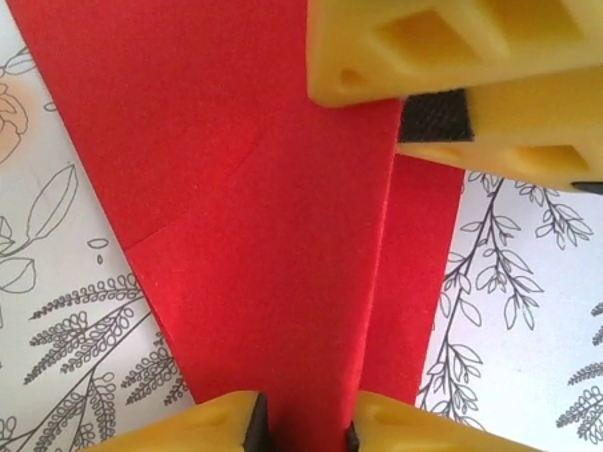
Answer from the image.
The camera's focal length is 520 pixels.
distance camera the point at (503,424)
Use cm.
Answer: 11.7 cm
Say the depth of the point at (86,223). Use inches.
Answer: 4.8 in
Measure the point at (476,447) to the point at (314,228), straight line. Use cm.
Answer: 4.4 cm
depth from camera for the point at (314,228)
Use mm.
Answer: 94 mm
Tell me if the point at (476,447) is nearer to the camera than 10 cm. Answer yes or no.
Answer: yes
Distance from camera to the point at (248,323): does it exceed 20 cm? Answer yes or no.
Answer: no
